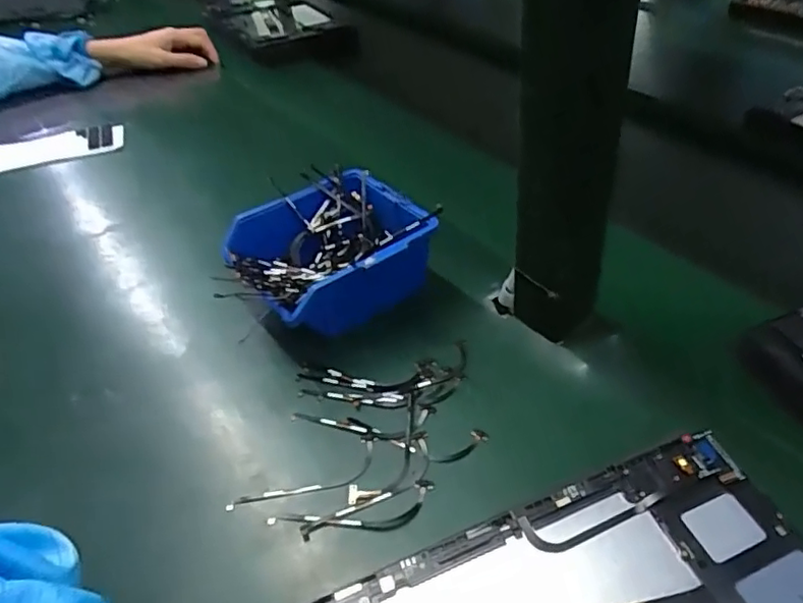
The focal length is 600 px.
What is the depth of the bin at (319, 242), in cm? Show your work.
Endpoints: (222, 251), (429, 251)
Actual size ≈ 15.2 cm
Apparent size = 429 - 222 = 207 px
Distance = focal length · actual size / apparent size = 600 · 15.2 / 207 = 44.1 cm
